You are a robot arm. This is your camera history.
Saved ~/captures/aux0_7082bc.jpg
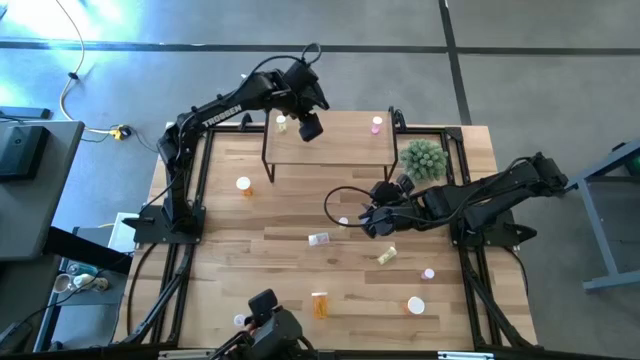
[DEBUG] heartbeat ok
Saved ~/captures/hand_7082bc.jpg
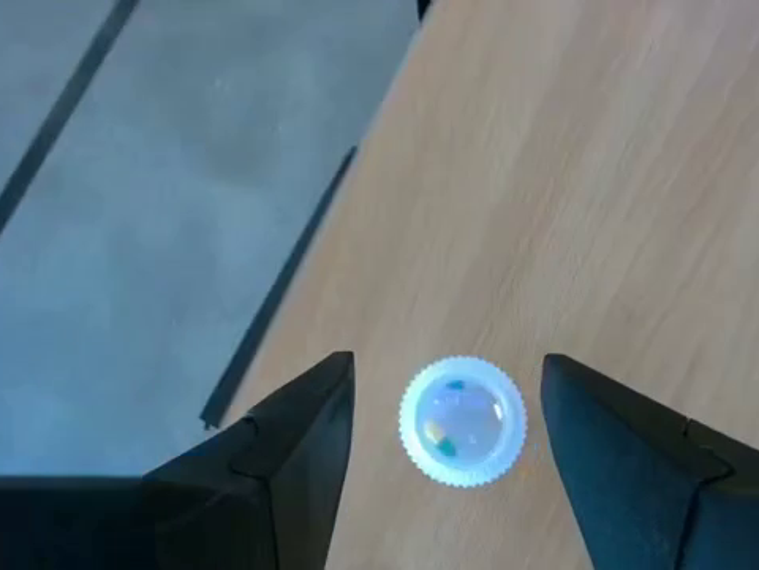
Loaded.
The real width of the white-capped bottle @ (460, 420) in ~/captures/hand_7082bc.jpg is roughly 1.8 inches.
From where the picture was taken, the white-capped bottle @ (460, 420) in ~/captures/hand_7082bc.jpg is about 7.2 inches away.
